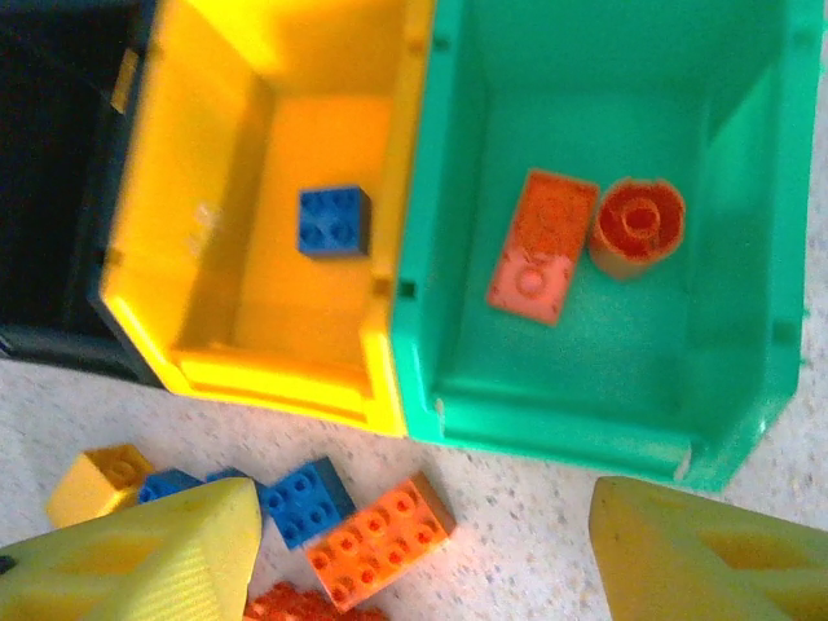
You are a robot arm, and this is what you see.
Would moving the yellow brick at (101, 484) rightward in the camera view bring it horizontally closer to the orange lego at (392, 533)?
yes
Suppose wrapping paper unrolled sideways across the frame reached the blue brick at (162, 484) first and the blue lego at (308, 501) second. Which edge, left or right, did it start at?
left
If the yellow brick at (101, 484) is handed over to where the blue lego at (308, 501) sits, which way does it travel in the image, left or right?
right
A hand sweeping in sideways from the right side of the frame would come level with which one first, the blue brick at (162, 484) or the orange lego at (392, 533)?
the orange lego
